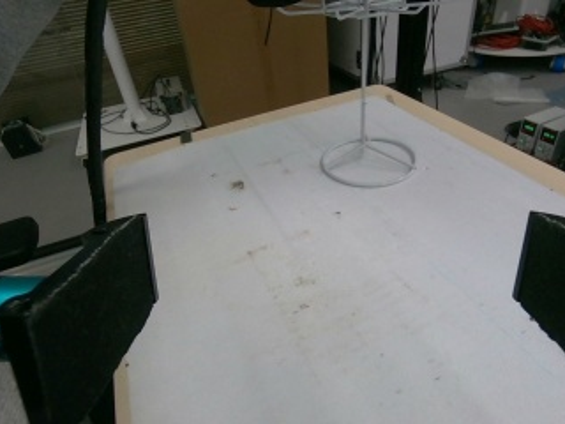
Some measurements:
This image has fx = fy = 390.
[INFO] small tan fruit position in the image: small tan fruit not found
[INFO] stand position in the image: 366,163
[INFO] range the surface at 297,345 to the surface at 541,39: 128.7 inches
